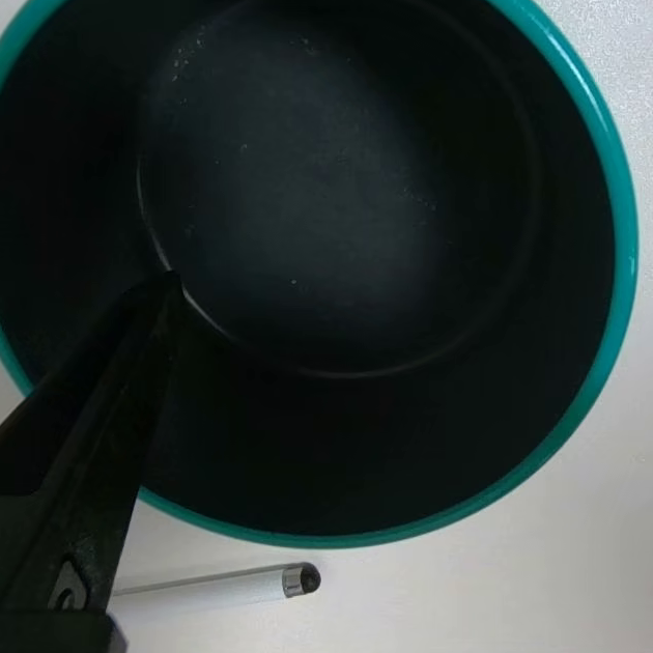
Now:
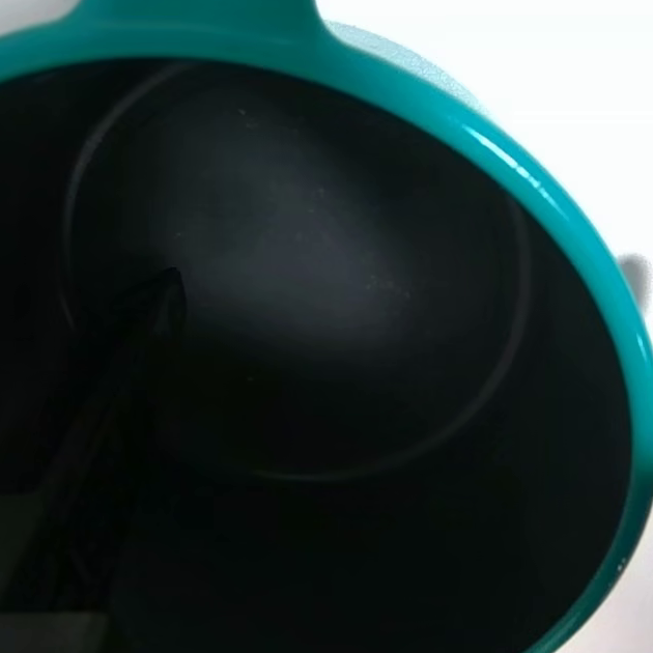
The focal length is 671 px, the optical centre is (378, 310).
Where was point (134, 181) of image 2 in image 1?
[211, 98]
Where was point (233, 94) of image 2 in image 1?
[301, 26]
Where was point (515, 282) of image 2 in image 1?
[526, 197]
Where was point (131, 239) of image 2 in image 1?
[204, 149]
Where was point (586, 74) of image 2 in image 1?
[589, 23]
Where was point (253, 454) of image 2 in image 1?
[292, 349]
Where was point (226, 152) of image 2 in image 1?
[290, 76]
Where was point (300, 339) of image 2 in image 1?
[339, 245]
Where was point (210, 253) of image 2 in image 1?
[270, 164]
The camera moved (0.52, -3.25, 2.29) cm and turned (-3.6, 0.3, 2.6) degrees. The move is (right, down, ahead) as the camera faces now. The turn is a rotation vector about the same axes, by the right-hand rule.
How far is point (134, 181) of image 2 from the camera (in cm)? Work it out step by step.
Same point in image 1: (211, 98)
Lens distortion: small
Corrected for the turn = (211, 98) rotated by (3.6, -0.3, -2.6) degrees = (193, 58)
Shift in y = 58 − 181 = -123 px
Pixels from centre = 58 − 310 = -252 px
Depth = (focal length × move down − pixels from centre × move ahead) / shift = (671 × (-3.25) − (-252) × 2.29) / (-123) = (-2180.75 − (-577.08)) / (-123) = -1603.67 / (-123) = 13.0 cm
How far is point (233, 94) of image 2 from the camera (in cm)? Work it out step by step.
Same point in image 1: (301, 26)
Lens distortion: small
Corrected for the turn = (301, 26) rotated by (3.6, -0.3, -2.6) degrees = (281, -21)
Shift in y = -21 − 94 = -115 px
Pixels from centre = -21 − 310 = -331 px
Depth = (focal length × move down − pixels from centre × move ahead) / shift = (671 × (-3.25) − (-331) × 2.29) / (-115) = (-2180.75 − (-757.99)) / (-115) = -1422.76 / (-115) = 12.4 cm
